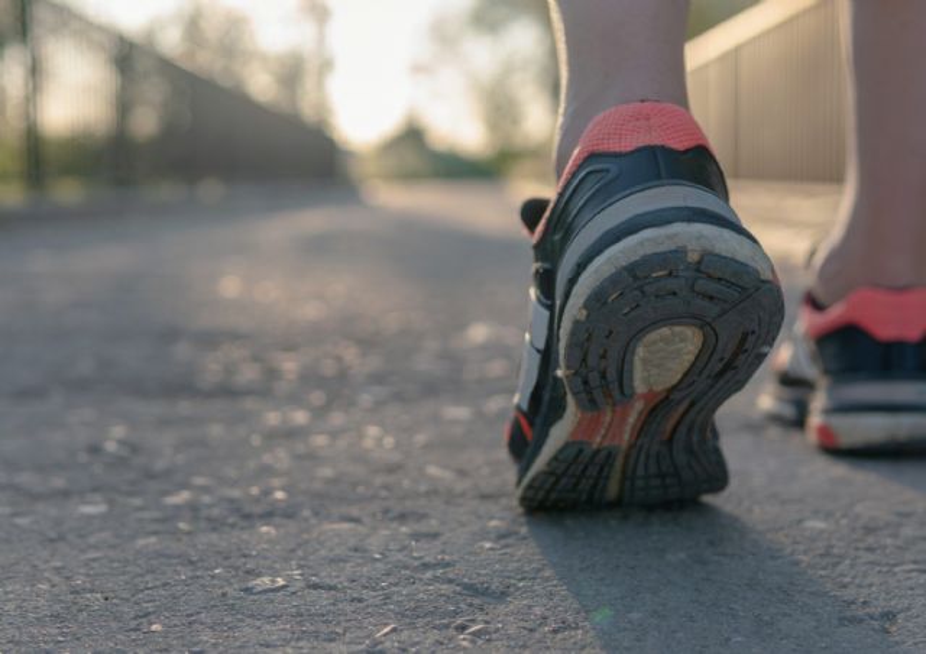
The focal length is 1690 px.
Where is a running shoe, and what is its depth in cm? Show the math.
Location: (635, 317)
Opposite edges: (609, 502), (667, 106)
Size in the image = sqrt((667 - 609)**2 + (502 - 106)**2) = 400 px
Real size ~ 17.5 cm
Distance from the camera = focal length * real size / size in the image = 1690 * 17.5 / 400 = 73.9 cm
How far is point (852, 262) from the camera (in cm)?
97.8
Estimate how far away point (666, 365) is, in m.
0.723
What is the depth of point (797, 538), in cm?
78.7
